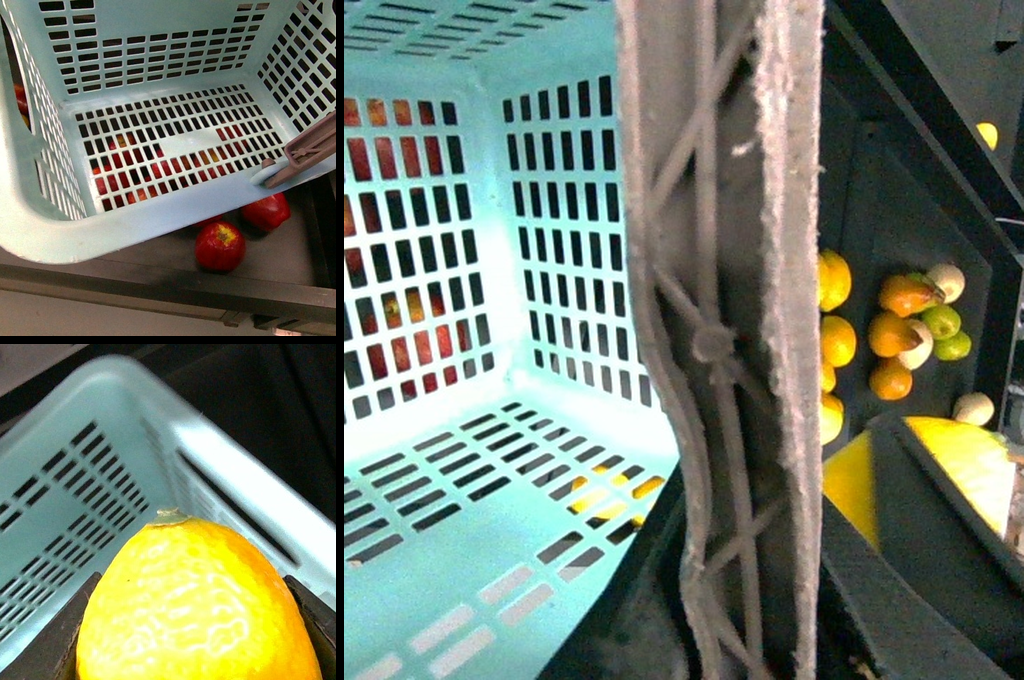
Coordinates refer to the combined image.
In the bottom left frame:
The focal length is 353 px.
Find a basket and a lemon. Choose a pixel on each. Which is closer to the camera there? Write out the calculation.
Basket: at (235, 481), depth ≈ 19.1 cm
Lemon: at (195, 631), depth ≈ 6.3 cm
Compare the depths: 6.3 < 19.1
Answer: lemon
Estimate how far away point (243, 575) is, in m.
0.070
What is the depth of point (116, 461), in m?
0.308
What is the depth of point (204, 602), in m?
0.065
